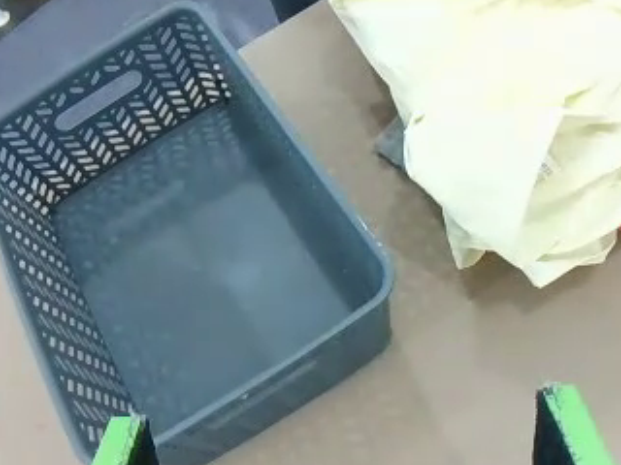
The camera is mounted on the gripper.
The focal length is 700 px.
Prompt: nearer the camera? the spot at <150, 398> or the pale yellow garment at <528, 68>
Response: The pale yellow garment at <528, 68>.

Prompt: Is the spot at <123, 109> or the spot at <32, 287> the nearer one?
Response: The spot at <32, 287>.

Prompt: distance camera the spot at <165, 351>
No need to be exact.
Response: 547 millimetres.

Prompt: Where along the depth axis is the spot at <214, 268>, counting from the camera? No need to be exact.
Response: 569 millimetres.

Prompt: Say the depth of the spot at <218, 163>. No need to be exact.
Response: 610 millimetres.

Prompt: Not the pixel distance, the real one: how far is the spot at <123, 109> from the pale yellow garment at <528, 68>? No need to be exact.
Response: 339 millimetres.

